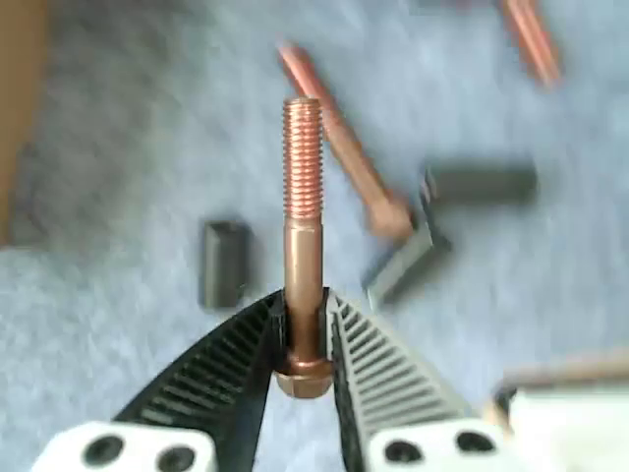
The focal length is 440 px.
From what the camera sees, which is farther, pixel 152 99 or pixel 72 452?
pixel 152 99

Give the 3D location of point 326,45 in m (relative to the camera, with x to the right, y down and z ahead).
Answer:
(0.004, -0.062, 0.147)

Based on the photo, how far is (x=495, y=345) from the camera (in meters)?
0.18

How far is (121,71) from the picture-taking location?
0.504 ft

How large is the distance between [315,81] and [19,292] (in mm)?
151

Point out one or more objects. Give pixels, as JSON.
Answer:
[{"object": "copper bolt", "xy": [303, 226]}]

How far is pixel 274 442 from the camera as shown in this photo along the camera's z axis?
0.21 meters

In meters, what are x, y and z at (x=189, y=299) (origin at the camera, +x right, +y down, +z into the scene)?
(-0.052, 0.027, 0.184)

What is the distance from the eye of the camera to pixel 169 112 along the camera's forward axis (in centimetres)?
15.8

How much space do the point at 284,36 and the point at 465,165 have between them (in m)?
0.07

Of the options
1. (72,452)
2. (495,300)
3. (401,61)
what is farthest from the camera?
(495,300)

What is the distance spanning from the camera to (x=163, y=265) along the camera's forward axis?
0.588 ft

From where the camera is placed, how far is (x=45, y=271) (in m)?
0.18

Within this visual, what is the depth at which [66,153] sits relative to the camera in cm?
16.5

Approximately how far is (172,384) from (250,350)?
1.9cm

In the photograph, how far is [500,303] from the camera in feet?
0.58

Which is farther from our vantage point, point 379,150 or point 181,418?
point 379,150

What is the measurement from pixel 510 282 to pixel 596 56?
0.271ft
